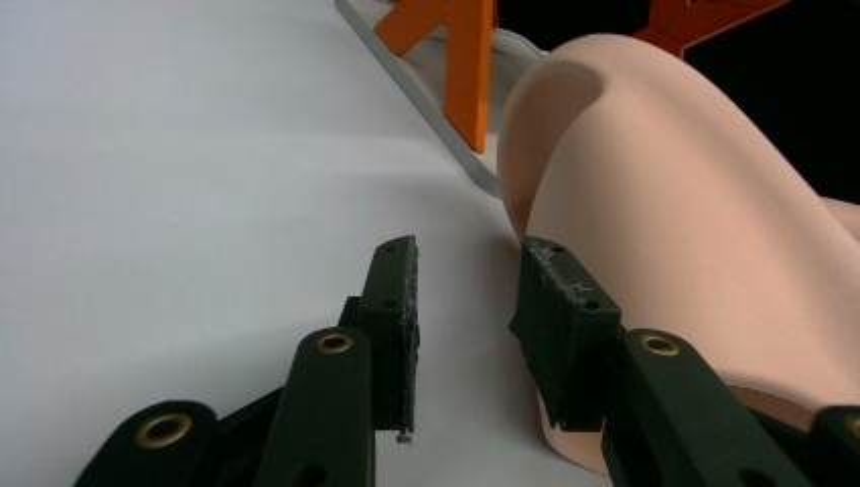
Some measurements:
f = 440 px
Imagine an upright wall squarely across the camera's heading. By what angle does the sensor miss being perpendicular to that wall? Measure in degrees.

51 deg

